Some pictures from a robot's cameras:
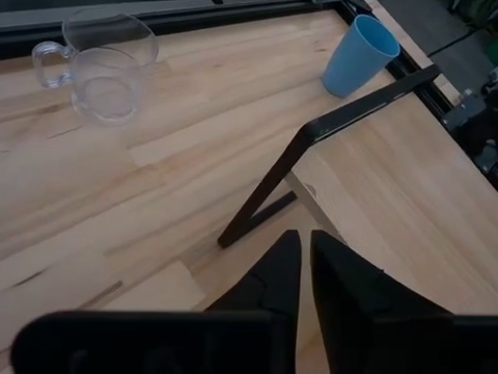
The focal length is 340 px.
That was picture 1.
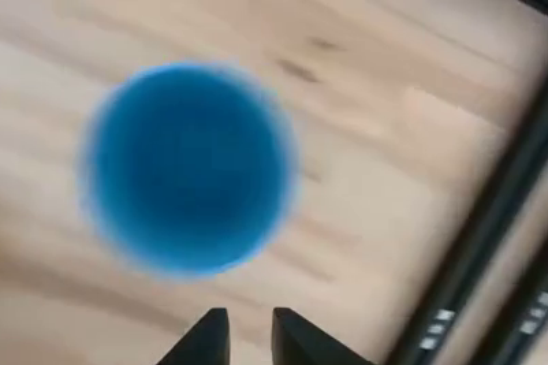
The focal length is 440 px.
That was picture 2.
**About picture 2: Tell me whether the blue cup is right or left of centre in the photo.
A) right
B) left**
B

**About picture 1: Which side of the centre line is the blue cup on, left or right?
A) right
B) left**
A

